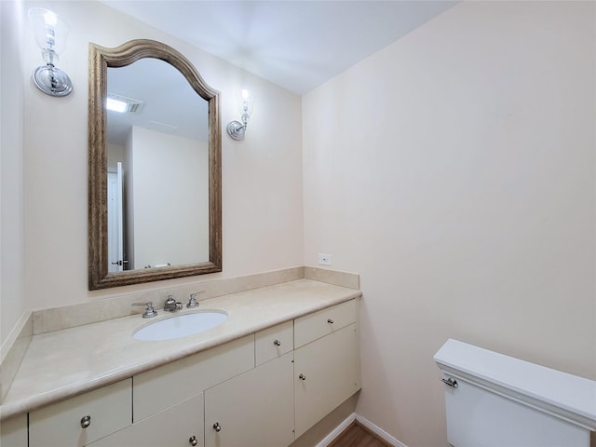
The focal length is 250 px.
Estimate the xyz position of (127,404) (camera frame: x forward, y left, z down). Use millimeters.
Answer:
(826, 569, 603)

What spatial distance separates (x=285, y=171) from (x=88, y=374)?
1.68 meters

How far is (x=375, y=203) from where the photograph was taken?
5.50ft

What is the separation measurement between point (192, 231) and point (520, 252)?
175 cm

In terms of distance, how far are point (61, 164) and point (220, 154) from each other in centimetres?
79

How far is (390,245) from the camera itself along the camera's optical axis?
160 centimetres

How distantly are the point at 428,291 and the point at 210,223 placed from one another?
140 cm

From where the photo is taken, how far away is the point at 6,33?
32.8 inches

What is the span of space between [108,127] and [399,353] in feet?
6.84

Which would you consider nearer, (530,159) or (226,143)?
(530,159)

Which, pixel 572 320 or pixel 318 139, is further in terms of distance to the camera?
pixel 318 139

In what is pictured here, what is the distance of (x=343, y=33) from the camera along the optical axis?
1495mm

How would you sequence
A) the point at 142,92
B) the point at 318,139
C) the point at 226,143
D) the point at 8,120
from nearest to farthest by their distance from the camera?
the point at 8,120 < the point at 142,92 < the point at 226,143 < the point at 318,139

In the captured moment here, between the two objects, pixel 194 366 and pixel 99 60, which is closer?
pixel 194 366

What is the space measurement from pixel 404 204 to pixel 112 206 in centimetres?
163

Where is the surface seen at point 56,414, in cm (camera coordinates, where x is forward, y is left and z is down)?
(72, 70, 55)

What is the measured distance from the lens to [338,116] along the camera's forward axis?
1.91 meters

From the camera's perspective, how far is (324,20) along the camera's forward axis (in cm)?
139

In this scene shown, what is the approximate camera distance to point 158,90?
147 centimetres

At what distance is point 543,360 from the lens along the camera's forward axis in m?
1.07

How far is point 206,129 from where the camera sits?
165 cm

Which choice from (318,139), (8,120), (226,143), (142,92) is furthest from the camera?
(318,139)

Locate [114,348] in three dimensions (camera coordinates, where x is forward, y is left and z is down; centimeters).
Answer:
(96, 71, 48)
